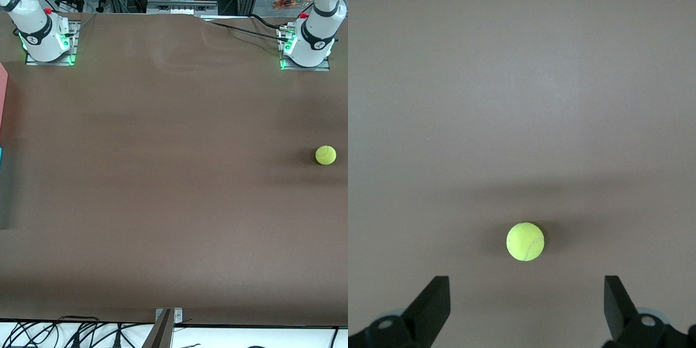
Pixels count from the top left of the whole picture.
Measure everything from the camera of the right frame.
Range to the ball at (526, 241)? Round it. 47 cm
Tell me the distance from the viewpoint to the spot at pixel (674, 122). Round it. 46 cm
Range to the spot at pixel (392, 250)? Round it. 55 cm
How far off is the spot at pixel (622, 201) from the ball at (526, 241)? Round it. 19 cm
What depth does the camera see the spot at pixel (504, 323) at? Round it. 56 cm
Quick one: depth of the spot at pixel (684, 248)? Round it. 50 cm
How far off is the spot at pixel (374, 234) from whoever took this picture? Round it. 54 cm
